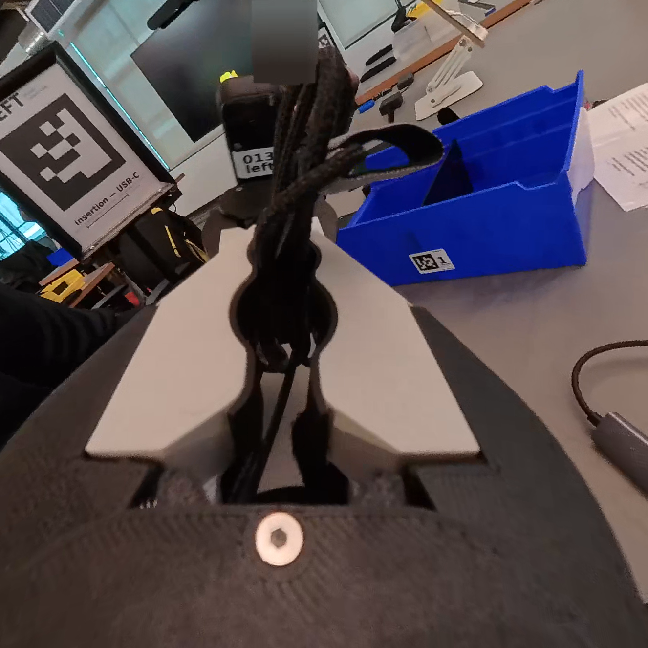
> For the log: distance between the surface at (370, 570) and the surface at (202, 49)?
Just about 408.8 centimetres.
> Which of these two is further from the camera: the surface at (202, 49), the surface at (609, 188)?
The surface at (202, 49), it's more distant.
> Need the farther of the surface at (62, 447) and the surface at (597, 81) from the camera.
The surface at (597, 81) is further away.
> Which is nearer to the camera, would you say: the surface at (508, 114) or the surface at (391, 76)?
That would be the surface at (508, 114).
